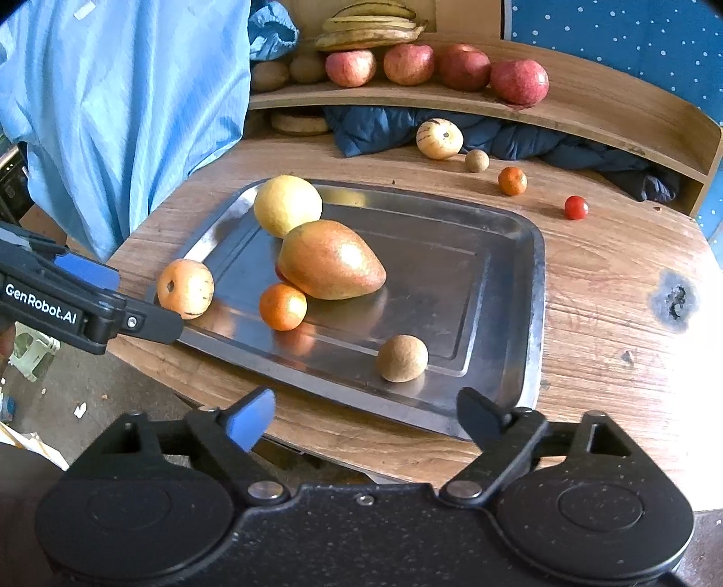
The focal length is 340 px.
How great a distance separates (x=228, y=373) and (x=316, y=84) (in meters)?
0.400

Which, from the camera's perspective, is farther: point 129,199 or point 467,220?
point 129,199

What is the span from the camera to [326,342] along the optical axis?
0.711ft

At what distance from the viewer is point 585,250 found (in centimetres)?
24.7

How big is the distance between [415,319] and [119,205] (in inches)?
15.68

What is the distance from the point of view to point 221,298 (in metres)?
0.249

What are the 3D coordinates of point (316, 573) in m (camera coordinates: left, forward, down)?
(0.007, 0.037, 0.037)

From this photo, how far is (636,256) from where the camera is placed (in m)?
0.237

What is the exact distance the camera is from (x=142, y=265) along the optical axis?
288 mm

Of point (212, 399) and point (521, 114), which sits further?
point (521, 114)

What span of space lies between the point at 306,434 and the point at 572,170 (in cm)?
40.0

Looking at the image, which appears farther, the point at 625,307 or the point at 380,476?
the point at 625,307

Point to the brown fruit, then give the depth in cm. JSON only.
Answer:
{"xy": [401, 358], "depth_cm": 18.1}

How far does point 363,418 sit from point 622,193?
38.4cm

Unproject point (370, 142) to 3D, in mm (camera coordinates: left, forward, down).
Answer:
(-5, 366, -200)

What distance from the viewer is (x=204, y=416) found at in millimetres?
84

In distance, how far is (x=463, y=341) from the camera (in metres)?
0.208

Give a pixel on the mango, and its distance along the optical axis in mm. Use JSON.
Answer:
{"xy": [330, 260], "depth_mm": 203}

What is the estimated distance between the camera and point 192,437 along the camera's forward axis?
0.075m
